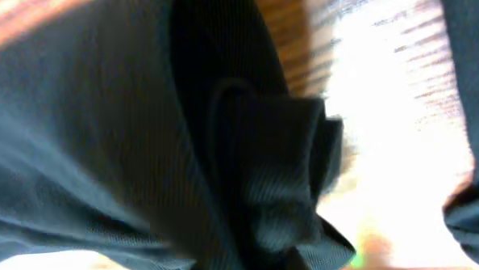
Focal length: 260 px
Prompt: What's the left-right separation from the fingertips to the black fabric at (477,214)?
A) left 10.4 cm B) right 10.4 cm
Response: B

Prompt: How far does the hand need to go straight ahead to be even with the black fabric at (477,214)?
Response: 2.4 cm

